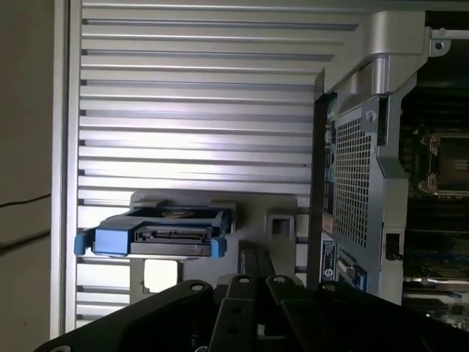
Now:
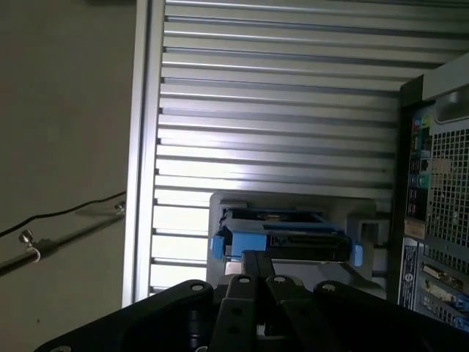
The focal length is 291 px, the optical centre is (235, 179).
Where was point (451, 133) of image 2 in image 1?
[347, 125]
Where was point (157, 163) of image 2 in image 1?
[80, 164]
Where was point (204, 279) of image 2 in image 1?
[130, 276]
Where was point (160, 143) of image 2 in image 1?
[84, 144]
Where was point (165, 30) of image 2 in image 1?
[84, 33]
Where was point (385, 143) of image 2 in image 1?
[304, 137]
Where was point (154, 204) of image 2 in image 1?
[79, 204]
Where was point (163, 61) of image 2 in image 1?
[83, 63]
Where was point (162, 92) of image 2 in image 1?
[83, 94]
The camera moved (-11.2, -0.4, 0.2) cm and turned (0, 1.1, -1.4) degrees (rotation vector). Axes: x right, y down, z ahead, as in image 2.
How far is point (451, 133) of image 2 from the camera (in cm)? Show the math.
In image 1: (347, 125)
Lens distortion: small
Corrected for the turn = (347, 125) rotated by (0, -1.1, 1.4) degrees = (342, 128)
Disparity in x = 342 − 451 = -109 px
Pixels from centre = 342 − 235 = 107 px
Depth = (focal length × move right − pixels from centre × move ahead) / disparity = (291 × (-11.2) − 107 × 0.2) / (-109) = (-3259.2 − 21.4) / (-109) = -3280.6 / (-109) = 30.1 cm
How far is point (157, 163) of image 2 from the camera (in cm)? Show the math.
In image 1: (80, 164)
Lens distortion: small
Corrected for the turn = (80, 164) rotated by (0, -1.1, 1.4) degrees = (73, 160)
Disparity in x = 73 − 157 = -84 px
Pixels from centre = 73 − 235 = -162 px
Depth = (focal length × move right − pixels from centre × move ahead) / disparity = (291 × (-11.2) − (-162) × 0.2) / (-84) = (-3259.2 − (-32.4)) / (-84) = -3226.8 / (-84) = 38.4 cm
